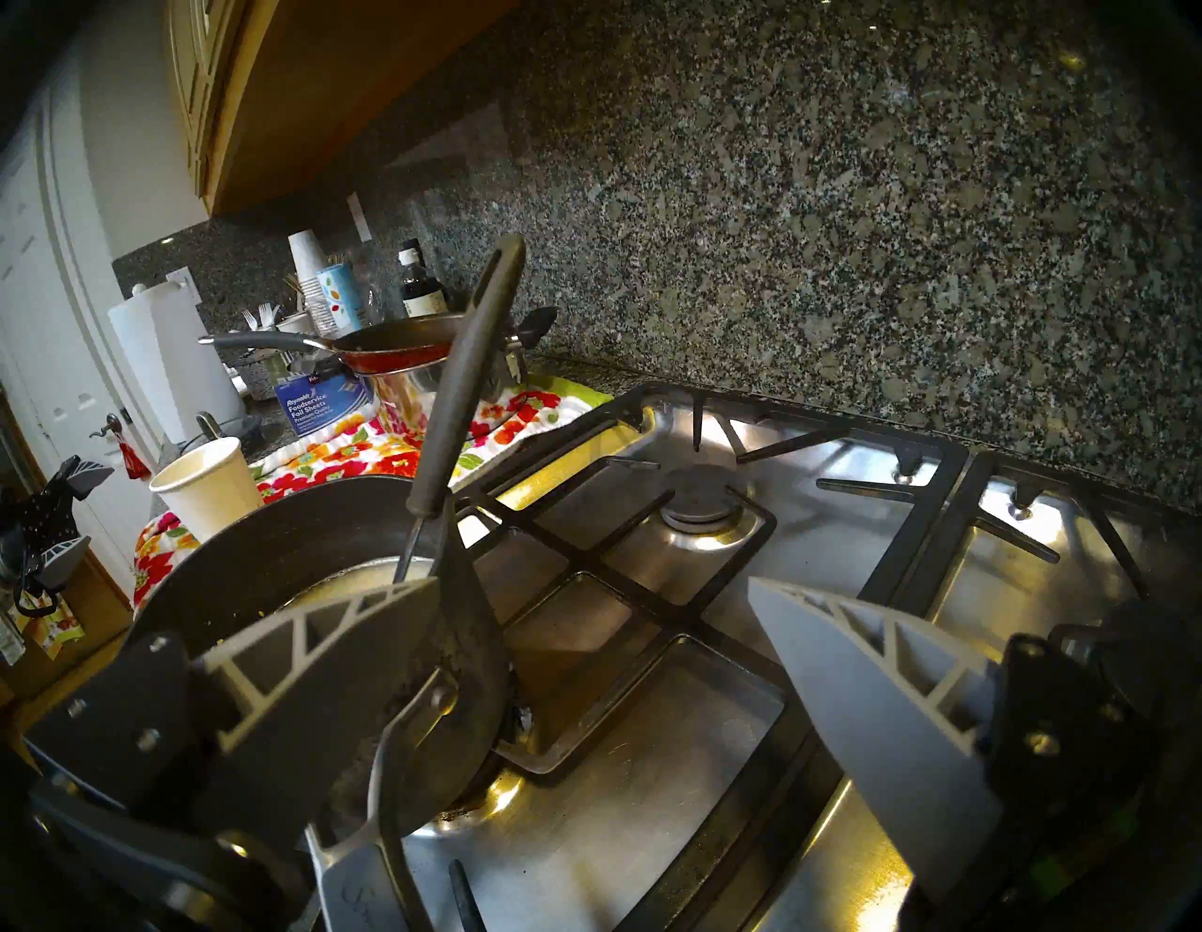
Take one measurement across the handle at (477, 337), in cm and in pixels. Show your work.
Real size ≈ 12.3 cm
Edges: (415, 516), (514, 234)
Size in pixels = √((514 − 415)² + (516 − 234)²) = 299 px
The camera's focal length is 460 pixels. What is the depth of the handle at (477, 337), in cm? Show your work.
Depth = focal length × real size / size in pixels = 460 × 12.3 / 299 = 18.9 cm
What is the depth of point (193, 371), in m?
0.70
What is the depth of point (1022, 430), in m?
0.31
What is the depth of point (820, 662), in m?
0.08
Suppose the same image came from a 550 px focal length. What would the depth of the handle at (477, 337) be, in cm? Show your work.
Depth = focal length × real size / size in pixels = 550 × 12.3 / 299 = 22.6 cm
